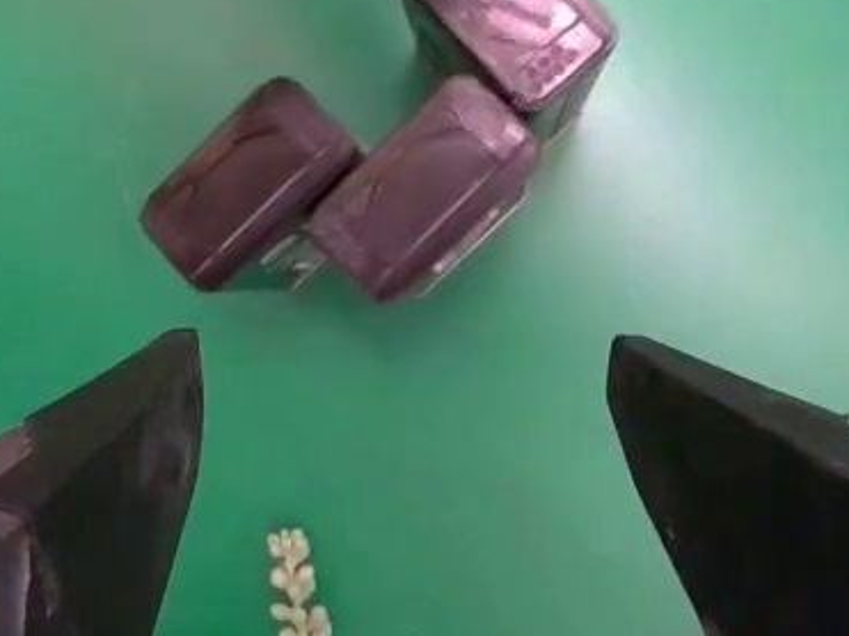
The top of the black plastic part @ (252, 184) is 0.081m above the table.
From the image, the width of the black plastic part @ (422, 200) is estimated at 0.034m.
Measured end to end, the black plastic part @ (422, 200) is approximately 0.058m.
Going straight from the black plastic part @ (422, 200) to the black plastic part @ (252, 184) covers 0.045m.
